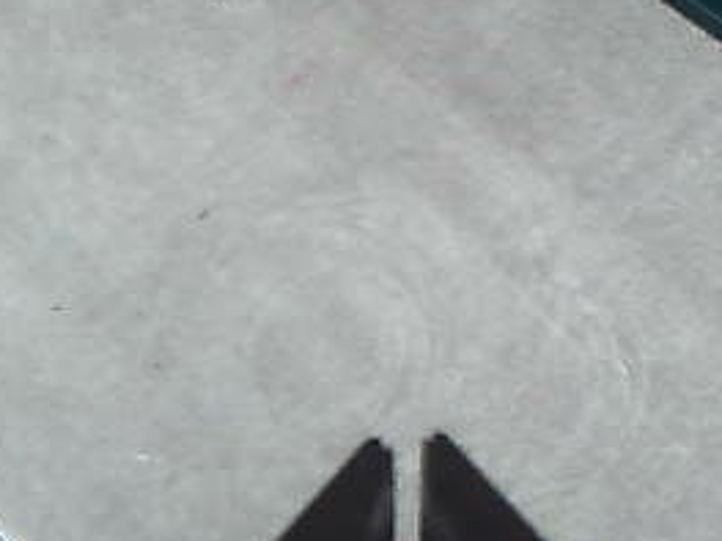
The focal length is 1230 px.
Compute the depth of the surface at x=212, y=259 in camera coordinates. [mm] 356 mm
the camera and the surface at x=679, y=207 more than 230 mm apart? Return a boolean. True
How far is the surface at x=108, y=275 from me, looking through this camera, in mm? 362 mm
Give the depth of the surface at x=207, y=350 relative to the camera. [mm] 347 mm
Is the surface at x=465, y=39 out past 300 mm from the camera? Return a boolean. True
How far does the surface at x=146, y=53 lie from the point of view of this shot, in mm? 385 mm
